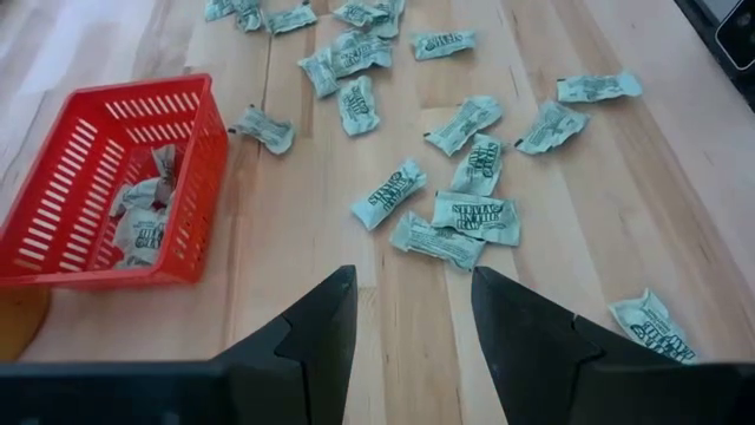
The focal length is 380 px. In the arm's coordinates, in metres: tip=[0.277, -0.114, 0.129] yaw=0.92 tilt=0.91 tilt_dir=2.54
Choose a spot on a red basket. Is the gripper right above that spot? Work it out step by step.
Red basket: pixel (119, 119)
Going straight down, the gripper lands at: (414, 366)
Offset right in the image ≈ -0.222 m
Offset up in the image ≈ 0.179 m
Image right, in the arm's axes = (cos(yaw), sin(yaw)) = (cos(0.92), sin(0.92)) = (0.606, 0.796)
Image up, in the arm's axes = (-sin(yaw), cos(yaw)) = (-0.796, 0.606)
Move = offset right × image right + offset up × image up = -0.222 × (0.606, 0.796) + 0.179 × (-0.796, 0.606) = (-0.277, -0.068) m
New position = tip + move = (0.277, -0.114) + (-0.277, -0.068) = (0.000, -0.182) m
Length of the move = √((-0.277)² + (-0.068)²) = 0.285 m
Lined up (within 0.02 m)? 0.285 ≥ 0.02, so no
